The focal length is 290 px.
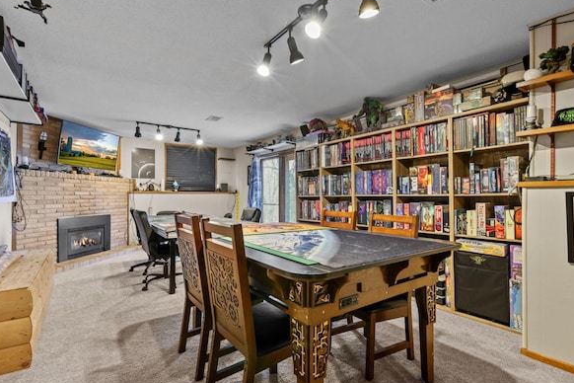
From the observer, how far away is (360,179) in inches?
143

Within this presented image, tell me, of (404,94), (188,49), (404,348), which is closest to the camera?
(404,348)

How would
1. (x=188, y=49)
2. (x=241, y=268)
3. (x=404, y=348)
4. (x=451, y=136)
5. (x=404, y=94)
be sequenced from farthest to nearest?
(x=404, y=94) → (x=451, y=136) → (x=188, y=49) → (x=404, y=348) → (x=241, y=268)

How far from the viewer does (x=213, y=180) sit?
6.70 metres

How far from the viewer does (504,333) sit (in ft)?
7.57

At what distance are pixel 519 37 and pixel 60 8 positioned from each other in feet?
10.5

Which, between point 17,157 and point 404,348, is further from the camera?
point 17,157

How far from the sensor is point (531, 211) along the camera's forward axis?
2030mm

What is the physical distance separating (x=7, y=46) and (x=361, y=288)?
2717 mm

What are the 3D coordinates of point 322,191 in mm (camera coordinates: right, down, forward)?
(491, -5, 4099)

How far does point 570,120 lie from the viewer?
1.86 meters

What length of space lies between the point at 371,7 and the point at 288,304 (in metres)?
1.37

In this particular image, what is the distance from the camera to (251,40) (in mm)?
2195

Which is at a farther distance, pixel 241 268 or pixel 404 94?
pixel 404 94

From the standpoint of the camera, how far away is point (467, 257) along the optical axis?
8.55ft

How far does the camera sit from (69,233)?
430 centimetres

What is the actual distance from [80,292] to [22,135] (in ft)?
8.35

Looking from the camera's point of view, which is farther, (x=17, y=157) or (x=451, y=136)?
(x=17, y=157)

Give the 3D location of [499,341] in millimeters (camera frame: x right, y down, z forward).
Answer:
(1590, 1122, 2182)

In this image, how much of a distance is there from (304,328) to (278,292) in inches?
7.3

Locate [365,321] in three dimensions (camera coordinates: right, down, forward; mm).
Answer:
(459, 764, 1691)

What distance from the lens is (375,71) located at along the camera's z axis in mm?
2788

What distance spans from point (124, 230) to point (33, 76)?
327 cm
